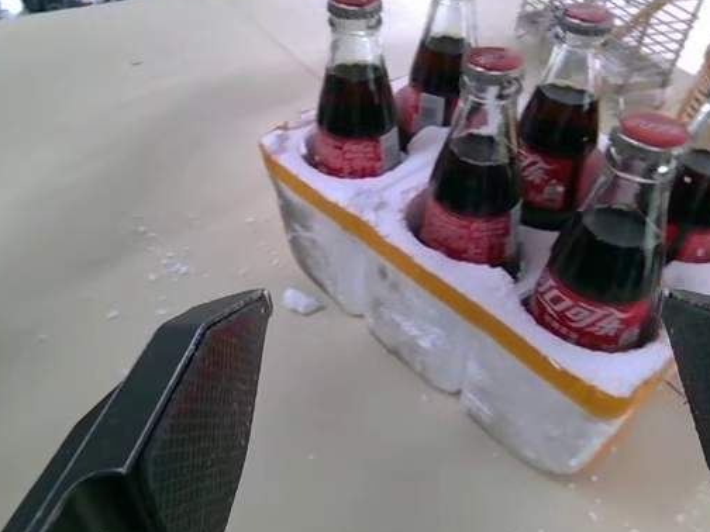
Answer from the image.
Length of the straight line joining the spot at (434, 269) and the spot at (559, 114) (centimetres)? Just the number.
11.0

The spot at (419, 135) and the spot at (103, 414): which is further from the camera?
spot at (419, 135)

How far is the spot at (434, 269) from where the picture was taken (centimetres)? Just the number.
25.9

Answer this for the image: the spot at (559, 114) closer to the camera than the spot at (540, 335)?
No

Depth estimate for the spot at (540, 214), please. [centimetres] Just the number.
31.0

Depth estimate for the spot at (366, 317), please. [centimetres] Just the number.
34.7

